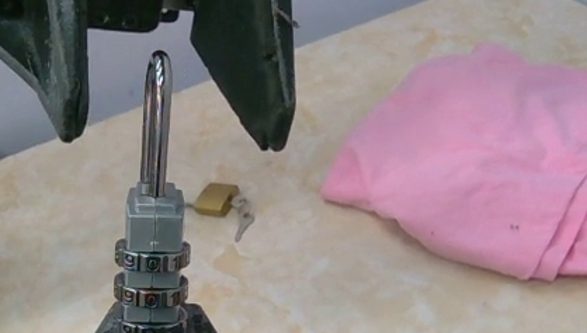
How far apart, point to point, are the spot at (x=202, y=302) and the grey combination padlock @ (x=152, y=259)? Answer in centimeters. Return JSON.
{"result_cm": 39.1}
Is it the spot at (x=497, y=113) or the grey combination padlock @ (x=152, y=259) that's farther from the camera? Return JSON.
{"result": "spot at (x=497, y=113)"}
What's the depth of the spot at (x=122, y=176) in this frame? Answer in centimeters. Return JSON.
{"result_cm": 65.2}
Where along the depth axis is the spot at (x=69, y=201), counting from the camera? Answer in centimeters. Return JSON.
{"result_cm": 63.6}
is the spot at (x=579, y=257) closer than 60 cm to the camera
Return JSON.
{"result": true}
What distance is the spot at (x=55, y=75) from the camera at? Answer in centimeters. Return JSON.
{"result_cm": 12.5}
